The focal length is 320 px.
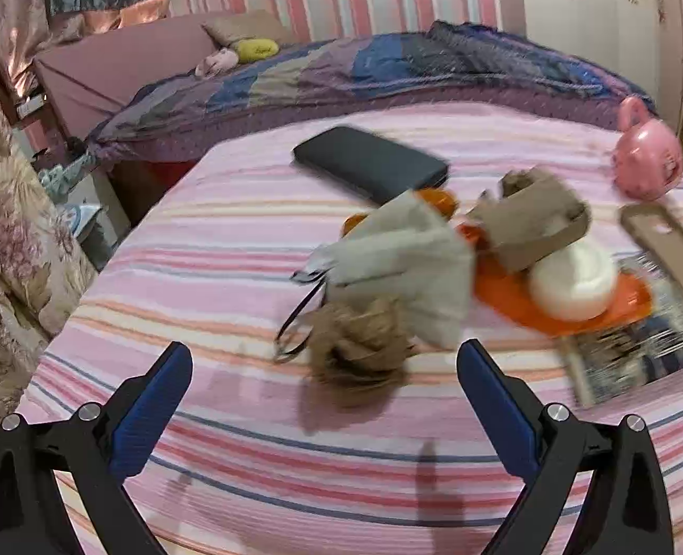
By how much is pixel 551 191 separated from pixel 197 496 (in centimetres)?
23.3

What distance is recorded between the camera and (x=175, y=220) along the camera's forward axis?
0.953 feet

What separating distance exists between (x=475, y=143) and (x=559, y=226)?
0.668 ft

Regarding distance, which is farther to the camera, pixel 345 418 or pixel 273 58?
pixel 273 58

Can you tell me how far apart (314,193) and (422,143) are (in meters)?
0.13

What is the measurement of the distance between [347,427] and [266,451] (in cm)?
3.9

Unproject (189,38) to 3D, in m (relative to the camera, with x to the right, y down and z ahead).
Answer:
(-1.013, -1.603, 1.574)

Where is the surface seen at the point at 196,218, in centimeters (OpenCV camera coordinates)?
(-13.8, -5.5, 28.5)

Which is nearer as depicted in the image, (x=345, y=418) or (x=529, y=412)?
(x=529, y=412)

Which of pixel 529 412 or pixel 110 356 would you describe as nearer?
pixel 529 412

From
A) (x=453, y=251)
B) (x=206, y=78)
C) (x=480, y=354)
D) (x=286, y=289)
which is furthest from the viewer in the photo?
(x=206, y=78)

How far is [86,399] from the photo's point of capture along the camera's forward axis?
0.15 metres

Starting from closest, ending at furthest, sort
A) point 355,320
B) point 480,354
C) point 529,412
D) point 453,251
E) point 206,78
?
point 529,412, point 480,354, point 355,320, point 453,251, point 206,78

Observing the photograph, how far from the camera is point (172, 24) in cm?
142.5

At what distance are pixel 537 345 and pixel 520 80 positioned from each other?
79.7cm

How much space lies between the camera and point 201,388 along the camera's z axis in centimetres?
16.0

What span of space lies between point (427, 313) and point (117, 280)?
0.25 m

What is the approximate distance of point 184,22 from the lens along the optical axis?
1522 mm

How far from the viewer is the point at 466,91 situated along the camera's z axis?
671mm

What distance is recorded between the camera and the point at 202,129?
870 mm

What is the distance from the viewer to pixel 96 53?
0.96 m

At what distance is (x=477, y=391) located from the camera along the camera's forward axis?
0.311 feet

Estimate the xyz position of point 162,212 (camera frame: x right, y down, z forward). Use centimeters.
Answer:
(-19.5, -6.9, 31.0)
